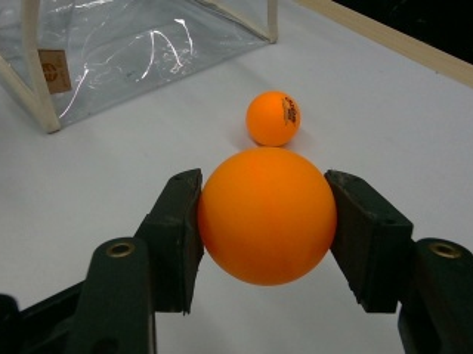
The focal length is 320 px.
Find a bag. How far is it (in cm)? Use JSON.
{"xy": [77, 55], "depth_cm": 31.8}
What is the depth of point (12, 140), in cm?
23.7
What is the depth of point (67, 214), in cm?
19.8
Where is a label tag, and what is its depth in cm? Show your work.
Position in the image: (53, 62)
Edge pixels: (51, 50), (59, 92)
Apparent span = √((59 - 51)² + (92 - 50)²) = 43 px
Real span ≈ 3.0 cm
Distance = focal length × real span / apparent span = 320 × 3.0 / 43 = 22.3 cm
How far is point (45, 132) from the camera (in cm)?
24.5
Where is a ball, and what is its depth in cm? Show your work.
Position in the image: (274, 114)
Edge pixels: (246, 118), (300, 118)
Apparent span = 300 - 246 = 54 px
Real span ≈ 3.9 cm
Distance = focal length × real span / apparent span = 320 × 3.9 / 54 = 23.1 cm
